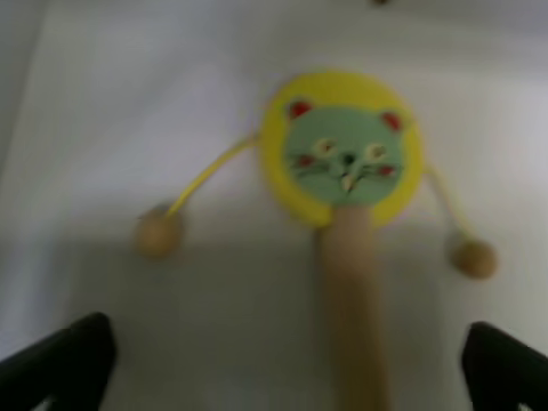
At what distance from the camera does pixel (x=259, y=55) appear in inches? About 4.7 inches
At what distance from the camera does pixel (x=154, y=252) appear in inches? About 4.0 inches
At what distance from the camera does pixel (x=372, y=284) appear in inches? About 4.2 inches
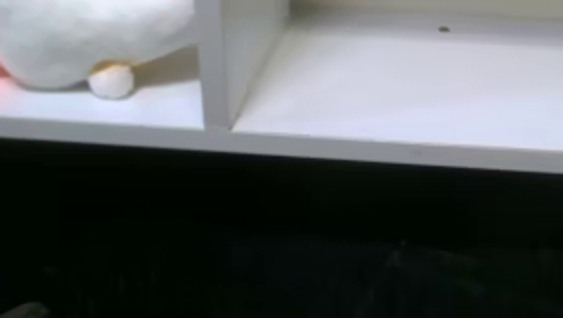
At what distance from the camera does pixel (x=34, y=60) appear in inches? About 13.3 inches
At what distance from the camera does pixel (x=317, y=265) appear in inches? About 14.5 inches
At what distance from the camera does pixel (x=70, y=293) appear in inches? About 14.3 inches
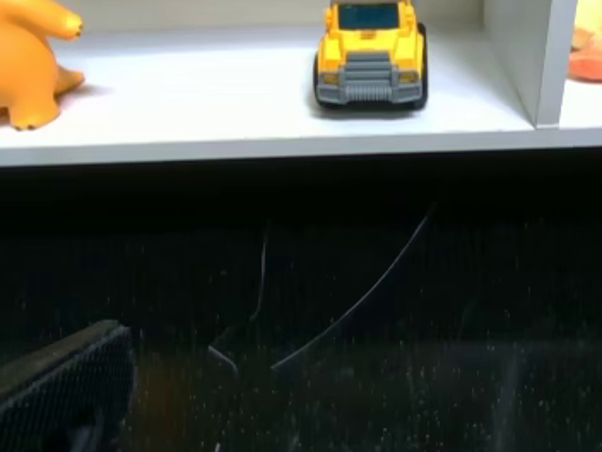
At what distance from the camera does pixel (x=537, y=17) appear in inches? About 10.4 inches
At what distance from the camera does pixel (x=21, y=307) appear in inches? About 14.1 inches
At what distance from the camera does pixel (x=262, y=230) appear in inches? About 15.5 inches
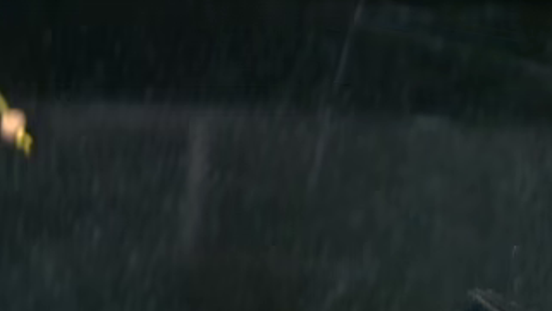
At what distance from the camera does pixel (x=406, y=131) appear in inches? About 12.2 inches
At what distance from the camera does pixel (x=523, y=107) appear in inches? About 13.1 inches
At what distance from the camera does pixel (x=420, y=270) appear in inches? About 10.6 inches
